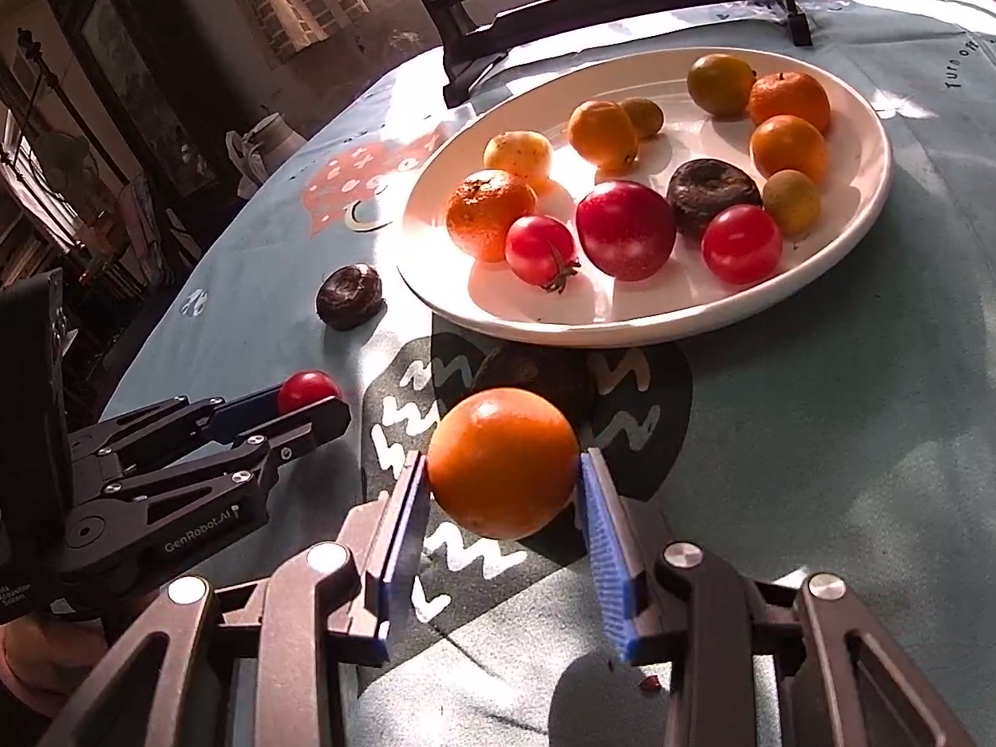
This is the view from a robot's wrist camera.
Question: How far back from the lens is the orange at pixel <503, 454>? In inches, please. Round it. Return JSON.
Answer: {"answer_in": 4}

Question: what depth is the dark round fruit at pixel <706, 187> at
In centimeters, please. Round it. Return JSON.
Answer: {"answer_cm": 18}

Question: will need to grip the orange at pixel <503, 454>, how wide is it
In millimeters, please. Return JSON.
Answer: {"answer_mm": 36}

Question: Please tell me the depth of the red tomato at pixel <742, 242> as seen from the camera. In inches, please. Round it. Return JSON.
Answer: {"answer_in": 6}

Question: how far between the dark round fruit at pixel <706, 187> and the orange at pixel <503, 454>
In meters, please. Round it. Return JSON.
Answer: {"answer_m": 0.14}

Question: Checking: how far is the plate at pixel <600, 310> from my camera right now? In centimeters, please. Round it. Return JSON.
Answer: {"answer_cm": 19}

